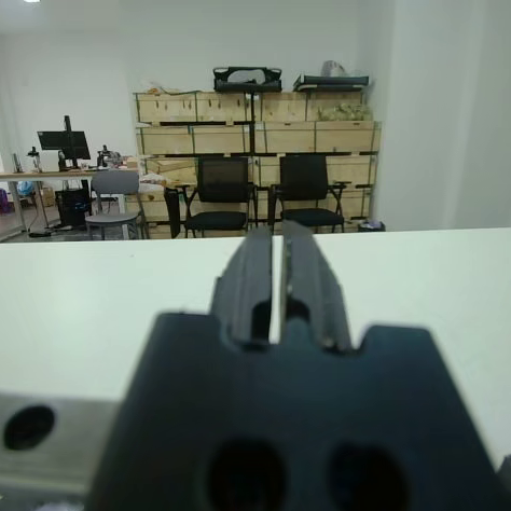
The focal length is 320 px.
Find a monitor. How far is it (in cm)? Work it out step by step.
Position in the image: (63, 140)
Endpoints: (41, 145), (86, 145)
Size in pixels = 86 − 41 = 45 px
Physical size ≈ 43.1 cm
Depth = focal length × physical size / size in pixels = 320 × 43.1 / 45 = 306.5 cm
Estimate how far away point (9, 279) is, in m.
0.503
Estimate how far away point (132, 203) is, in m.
2.820
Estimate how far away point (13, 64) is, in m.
3.764
